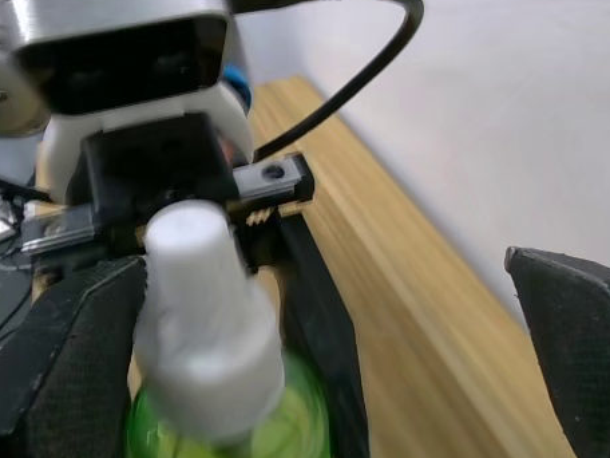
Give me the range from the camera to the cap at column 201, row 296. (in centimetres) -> 8.8 cm
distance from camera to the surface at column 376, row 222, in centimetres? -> 40.5 cm
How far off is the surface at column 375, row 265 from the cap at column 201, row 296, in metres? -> 0.295 m
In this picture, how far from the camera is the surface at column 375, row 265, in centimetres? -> 37.5 cm
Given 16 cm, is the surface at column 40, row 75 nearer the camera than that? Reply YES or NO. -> YES
